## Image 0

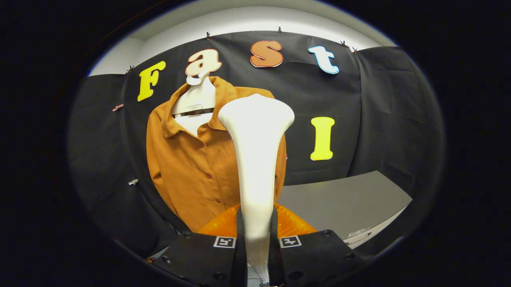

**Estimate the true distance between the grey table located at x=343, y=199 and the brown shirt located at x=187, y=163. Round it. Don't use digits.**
Twenty inches

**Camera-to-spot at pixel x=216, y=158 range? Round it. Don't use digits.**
Twelve inches

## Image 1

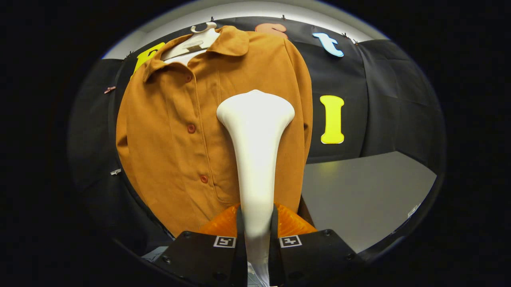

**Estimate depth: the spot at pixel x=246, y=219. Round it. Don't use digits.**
Four inches

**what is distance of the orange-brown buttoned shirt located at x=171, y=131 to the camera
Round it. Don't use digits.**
Seven inches

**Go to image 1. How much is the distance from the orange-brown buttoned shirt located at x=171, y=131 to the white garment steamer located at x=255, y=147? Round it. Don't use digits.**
Six inches

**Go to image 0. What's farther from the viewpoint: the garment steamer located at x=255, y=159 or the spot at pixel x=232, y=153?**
The spot at pixel x=232, y=153

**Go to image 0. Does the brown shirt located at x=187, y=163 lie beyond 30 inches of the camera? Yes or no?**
No

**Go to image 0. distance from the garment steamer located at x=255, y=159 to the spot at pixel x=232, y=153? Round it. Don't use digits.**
Eight inches

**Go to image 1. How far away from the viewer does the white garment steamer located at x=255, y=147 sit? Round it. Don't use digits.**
Five inches

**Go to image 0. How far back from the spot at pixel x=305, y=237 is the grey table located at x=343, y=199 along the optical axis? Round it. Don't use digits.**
Eleven inches

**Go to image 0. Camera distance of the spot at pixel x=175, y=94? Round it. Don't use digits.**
Ten inches

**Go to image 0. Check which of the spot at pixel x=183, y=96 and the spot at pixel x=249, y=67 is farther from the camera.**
The spot at pixel x=249, y=67

